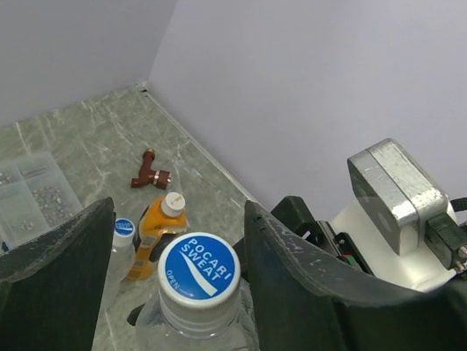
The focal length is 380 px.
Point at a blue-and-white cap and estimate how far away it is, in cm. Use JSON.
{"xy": [199, 263], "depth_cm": 13.4}
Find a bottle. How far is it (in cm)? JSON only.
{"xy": [196, 335], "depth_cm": 14.0}
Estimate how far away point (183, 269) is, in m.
0.133
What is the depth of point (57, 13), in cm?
65.9
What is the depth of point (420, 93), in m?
0.640
